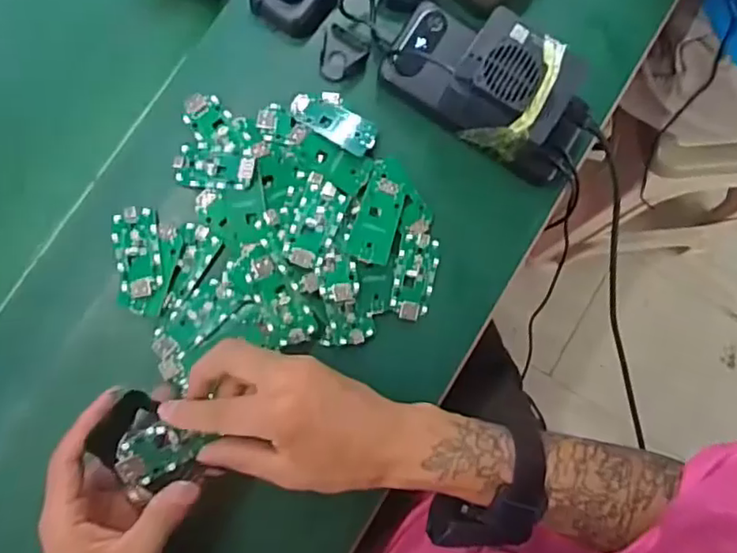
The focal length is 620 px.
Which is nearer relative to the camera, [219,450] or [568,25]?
[219,450]

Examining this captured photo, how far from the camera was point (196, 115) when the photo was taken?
458mm

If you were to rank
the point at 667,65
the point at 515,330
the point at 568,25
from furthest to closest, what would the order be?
1. the point at 515,330
2. the point at 667,65
3. the point at 568,25

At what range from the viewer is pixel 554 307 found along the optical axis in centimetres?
115.2

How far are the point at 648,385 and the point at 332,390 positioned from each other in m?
1.028

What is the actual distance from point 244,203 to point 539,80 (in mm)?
220

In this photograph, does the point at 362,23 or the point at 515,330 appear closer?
the point at 362,23

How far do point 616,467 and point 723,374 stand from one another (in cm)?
96.0

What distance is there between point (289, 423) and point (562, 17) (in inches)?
15.33

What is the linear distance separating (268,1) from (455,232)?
22.0cm

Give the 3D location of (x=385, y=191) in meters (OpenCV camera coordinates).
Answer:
(0.013, -0.063, 0.461)

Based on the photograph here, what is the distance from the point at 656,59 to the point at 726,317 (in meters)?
0.747

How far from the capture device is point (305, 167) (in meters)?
0.452

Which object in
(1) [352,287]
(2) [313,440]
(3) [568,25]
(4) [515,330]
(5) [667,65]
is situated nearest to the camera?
(2) [313,440]

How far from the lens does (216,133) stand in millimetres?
457

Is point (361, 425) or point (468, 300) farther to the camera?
point (468, 300)

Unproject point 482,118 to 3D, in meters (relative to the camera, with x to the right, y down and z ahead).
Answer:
(0.079, -0.110, 0.424)

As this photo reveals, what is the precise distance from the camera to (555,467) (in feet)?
1.263

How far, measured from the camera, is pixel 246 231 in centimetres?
45.0

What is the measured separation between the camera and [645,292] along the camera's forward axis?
3.868 feet

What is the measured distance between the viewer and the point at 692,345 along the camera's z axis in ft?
3.917

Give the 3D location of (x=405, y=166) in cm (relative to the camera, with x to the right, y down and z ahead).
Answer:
(2.9, -8.5, 47.6)

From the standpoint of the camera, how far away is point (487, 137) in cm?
44.0
